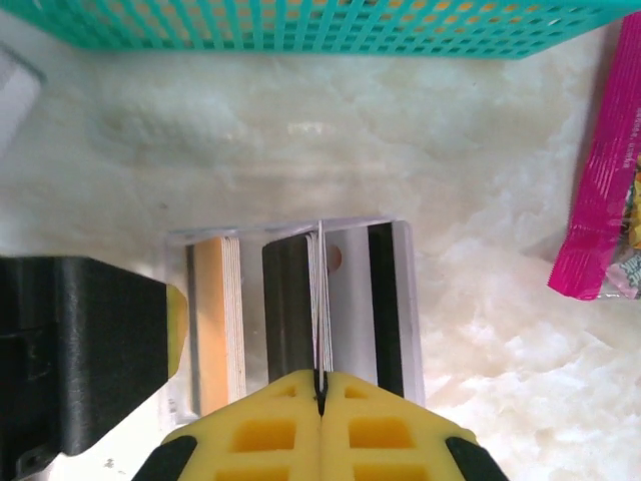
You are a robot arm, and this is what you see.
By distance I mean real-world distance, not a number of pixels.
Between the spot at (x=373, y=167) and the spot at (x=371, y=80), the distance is 5.4 centimeters.
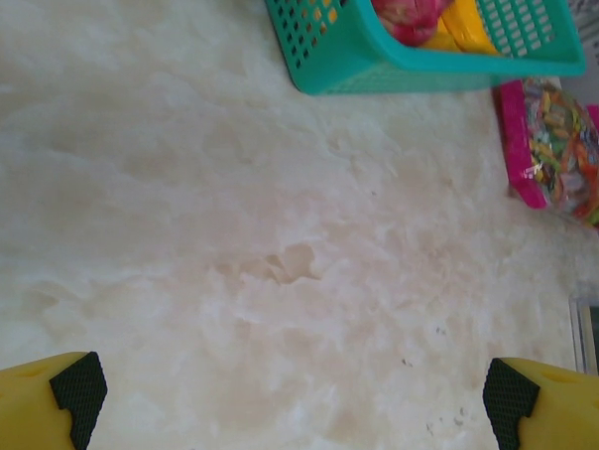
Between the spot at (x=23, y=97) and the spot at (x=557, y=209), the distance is 55.6 centimeters.
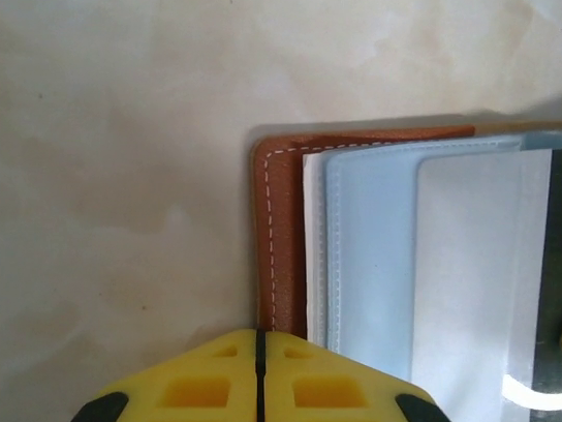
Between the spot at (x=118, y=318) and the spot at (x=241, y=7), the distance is 6.6 centimeters.
